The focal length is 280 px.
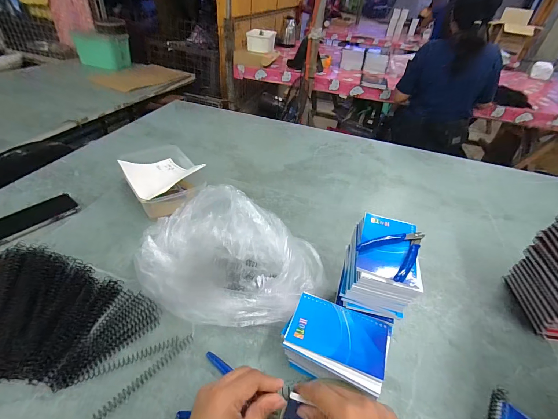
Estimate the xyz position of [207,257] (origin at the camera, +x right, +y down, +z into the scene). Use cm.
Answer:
(-14.4, 9.6, 56.9)

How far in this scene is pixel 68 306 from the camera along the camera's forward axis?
0.44 m

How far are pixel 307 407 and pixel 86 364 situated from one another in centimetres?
33.5

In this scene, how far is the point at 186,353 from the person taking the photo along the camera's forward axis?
17.27 inches

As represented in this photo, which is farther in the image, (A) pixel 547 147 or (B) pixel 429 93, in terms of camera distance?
(A) pixel 547 147

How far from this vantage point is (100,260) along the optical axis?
552mm

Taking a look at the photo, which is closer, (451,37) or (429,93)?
(451,37)

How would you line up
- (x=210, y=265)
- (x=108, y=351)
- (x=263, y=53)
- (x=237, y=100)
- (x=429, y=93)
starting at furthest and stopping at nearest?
(x=237, y=100), (x=263, y=53), (x=429, y=93), (x=210, y=265), (x=108, y=351)

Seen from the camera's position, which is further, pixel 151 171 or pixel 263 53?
pixel 263 53

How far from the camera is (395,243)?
1.385 ft

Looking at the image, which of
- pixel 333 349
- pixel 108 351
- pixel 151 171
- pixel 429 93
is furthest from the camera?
pixel 429 93

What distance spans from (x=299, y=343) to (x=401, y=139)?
5.360 ft

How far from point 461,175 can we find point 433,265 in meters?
0.48

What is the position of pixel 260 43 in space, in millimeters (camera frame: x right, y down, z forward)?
(-130, -1184, 2016)

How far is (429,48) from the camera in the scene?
4.864 ft

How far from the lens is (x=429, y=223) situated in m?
0.73

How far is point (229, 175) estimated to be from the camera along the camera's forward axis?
2.738ft

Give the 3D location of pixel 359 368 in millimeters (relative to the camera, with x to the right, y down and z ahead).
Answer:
(102, 201, 358)

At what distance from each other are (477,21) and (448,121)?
449mm

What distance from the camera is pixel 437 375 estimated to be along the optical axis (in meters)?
0.44

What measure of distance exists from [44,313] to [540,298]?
2.715ft

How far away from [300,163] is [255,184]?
20.5cm

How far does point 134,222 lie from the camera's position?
0.66m
